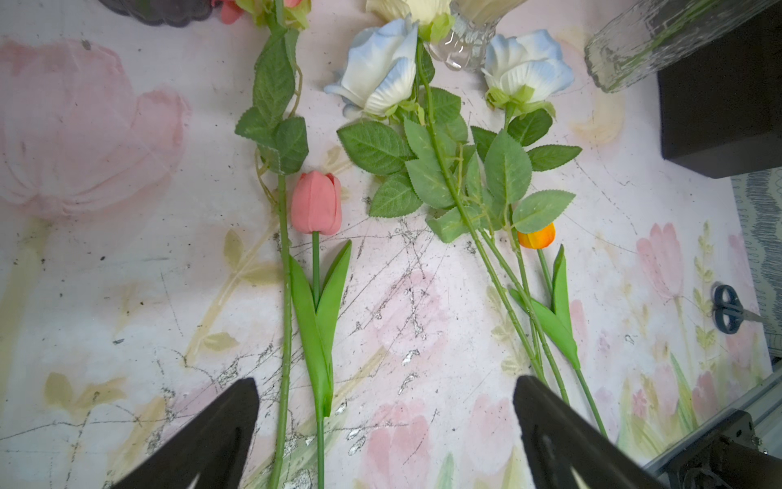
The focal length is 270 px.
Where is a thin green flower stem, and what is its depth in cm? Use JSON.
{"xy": [430, 97], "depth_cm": 23.9}
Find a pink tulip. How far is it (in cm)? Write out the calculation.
Pixel: (316, 208)
Opposite edges: (315, 231), (320, 173)
Span in pixels = sqrt((320 - 315)**2 + (231 - 173)**2) = 58 px
True span ~ 3.9 cm
Depth = focal length * true span / span in pixels = 270 * 3.9 / 58 = 18.2 cm
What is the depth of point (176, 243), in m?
0.184
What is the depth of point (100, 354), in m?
0.165
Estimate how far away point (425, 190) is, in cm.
23.4
